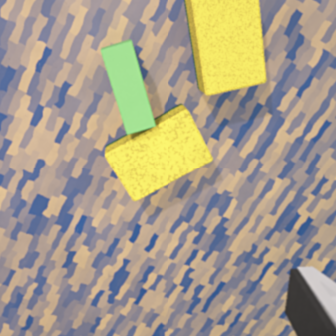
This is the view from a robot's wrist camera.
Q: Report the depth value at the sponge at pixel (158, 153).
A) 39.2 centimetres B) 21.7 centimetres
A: A)
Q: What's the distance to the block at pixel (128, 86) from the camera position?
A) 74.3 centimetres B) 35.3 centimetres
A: B)
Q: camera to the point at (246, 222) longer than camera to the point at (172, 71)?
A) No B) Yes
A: B)
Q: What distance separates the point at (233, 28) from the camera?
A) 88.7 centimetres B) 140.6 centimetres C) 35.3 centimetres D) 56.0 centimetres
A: C)
